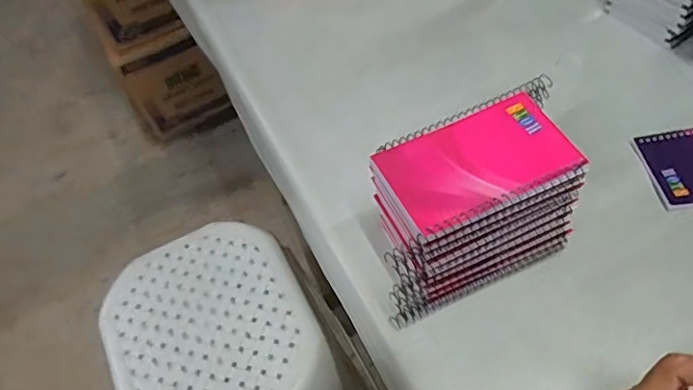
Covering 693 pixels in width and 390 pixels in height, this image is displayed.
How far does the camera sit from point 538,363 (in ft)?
1.227

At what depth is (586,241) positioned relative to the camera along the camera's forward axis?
42.9 cm

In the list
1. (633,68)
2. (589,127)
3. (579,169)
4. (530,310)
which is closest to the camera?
(579,169)

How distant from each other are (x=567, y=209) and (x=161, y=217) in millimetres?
1324

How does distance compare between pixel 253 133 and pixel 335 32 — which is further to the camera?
pixel 335 32

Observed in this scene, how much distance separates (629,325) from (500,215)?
139 mm

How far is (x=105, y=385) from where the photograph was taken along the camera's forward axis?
140.3 centimetres

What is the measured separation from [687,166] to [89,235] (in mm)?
1514

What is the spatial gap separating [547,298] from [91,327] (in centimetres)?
137.8

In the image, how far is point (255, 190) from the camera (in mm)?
1611

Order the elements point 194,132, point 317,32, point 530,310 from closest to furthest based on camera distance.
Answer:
point 530,310, point 317,32, point 194,132

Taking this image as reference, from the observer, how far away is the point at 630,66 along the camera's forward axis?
0.577m

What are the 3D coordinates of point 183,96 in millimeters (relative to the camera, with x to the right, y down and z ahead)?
(-487, -294, 1697)

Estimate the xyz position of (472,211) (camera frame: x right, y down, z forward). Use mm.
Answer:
(82, 11, 343)

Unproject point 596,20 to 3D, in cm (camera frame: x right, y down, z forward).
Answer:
(31.1, -21.7, 65.6)

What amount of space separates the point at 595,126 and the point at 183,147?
1.451 metres

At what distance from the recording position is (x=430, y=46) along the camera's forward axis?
24.52 inches

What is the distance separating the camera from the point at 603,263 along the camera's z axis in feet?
1.359

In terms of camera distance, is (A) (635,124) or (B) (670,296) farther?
(A) (635,124)

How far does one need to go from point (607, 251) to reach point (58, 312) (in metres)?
1.477

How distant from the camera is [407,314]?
1.326ft

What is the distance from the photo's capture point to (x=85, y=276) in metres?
1.508

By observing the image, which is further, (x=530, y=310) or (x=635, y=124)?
(x=635, y=124)
